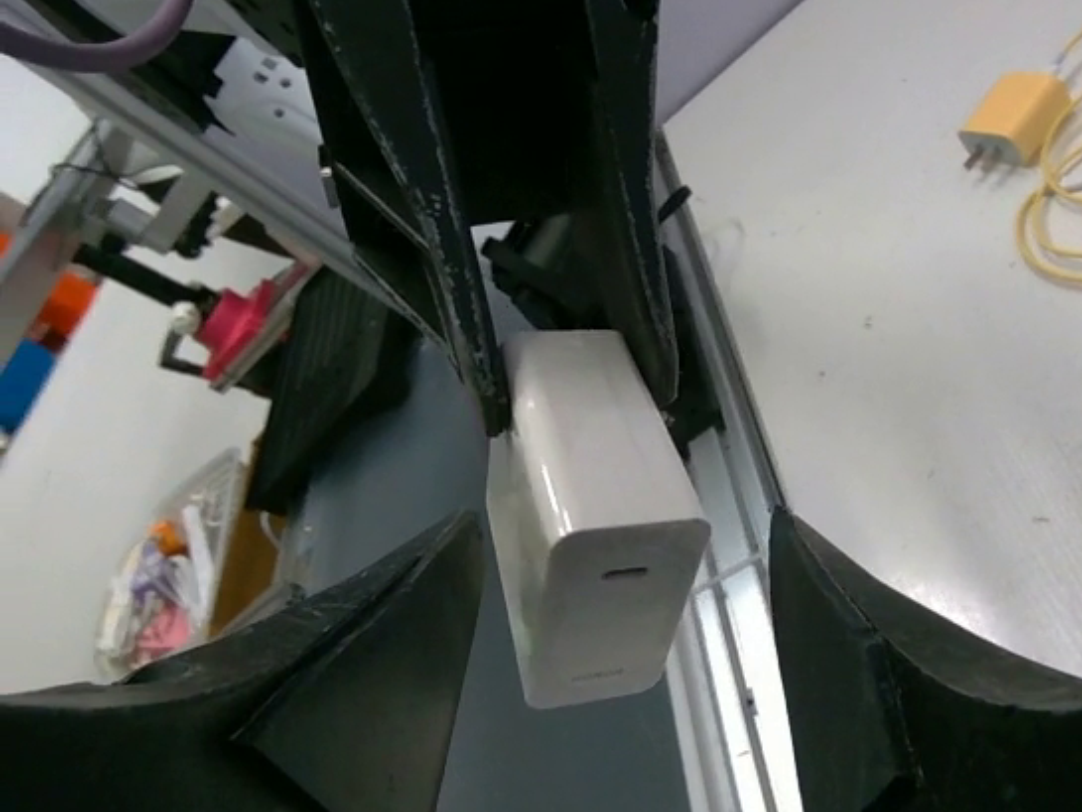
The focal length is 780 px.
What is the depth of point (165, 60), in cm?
44.4
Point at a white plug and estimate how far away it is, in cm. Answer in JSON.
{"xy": [598, 523], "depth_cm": 12.6}
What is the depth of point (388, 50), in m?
0.144
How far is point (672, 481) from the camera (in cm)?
13.6
